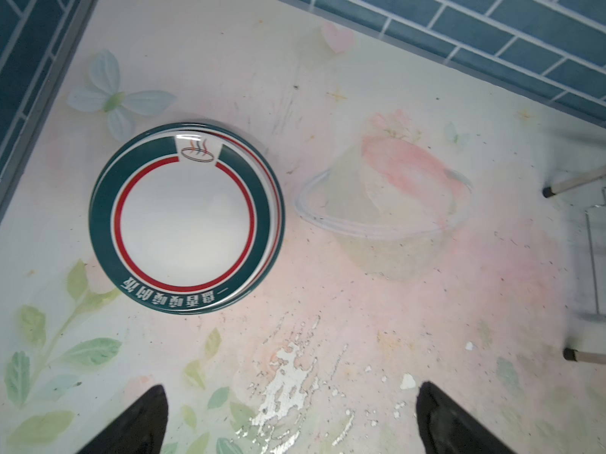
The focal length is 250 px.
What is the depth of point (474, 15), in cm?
37.1
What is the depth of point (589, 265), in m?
0.388
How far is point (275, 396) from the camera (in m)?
0.284
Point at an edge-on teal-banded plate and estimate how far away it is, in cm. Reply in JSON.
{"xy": [187, 221], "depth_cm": 29.3}
